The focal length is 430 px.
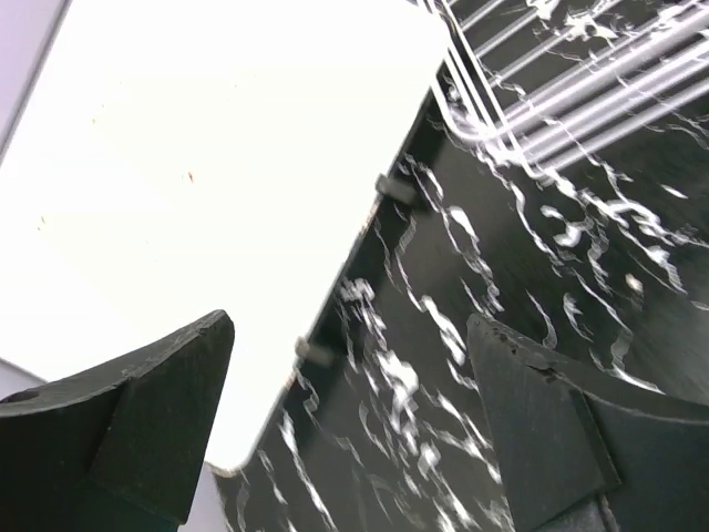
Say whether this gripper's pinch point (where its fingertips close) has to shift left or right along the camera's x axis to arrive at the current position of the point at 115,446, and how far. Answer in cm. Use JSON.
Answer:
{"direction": "left", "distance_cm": 4.2}

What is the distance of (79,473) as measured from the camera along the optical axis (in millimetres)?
67

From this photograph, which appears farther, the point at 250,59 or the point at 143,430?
the point at 250,59

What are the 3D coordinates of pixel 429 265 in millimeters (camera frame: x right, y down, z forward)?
(58, -4, 341)

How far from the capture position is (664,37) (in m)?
0.276

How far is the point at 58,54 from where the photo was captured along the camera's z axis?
0.345m

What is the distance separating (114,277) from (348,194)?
0.675ft

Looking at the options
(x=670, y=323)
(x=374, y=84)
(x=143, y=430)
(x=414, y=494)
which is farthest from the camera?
(x=374, y=84)

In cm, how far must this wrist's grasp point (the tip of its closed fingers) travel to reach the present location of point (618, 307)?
20.0

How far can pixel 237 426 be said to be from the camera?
14.07 inches

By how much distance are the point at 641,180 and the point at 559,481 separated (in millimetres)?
250

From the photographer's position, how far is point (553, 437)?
8.9 centimetres

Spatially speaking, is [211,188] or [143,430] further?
[211,188]

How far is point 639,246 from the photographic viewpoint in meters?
0.263

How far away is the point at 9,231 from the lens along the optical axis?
0.357 m

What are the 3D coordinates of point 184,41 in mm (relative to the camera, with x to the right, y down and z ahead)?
(-138, -183, 343)

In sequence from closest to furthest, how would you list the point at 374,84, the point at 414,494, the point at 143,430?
1. the point at 143,430
2. the point at 414,494
3. the point at 374,84

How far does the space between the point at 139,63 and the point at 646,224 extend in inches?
15.29

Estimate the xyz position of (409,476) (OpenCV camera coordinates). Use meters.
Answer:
(0.040, 0.153, 0.320)

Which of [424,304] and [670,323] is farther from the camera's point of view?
[424,304]

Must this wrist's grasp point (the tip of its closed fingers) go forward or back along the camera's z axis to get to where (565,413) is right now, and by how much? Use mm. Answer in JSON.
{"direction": "back", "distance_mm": 65}

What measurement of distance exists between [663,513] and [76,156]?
419mm

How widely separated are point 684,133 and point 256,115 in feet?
0.969

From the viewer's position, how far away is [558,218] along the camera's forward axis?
0.293 meters

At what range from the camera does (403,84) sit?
1.116 ft

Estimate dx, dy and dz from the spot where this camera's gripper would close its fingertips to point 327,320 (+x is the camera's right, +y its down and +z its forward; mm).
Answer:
(-24, 26, 238)

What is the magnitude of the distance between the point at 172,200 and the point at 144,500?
0.992 feet
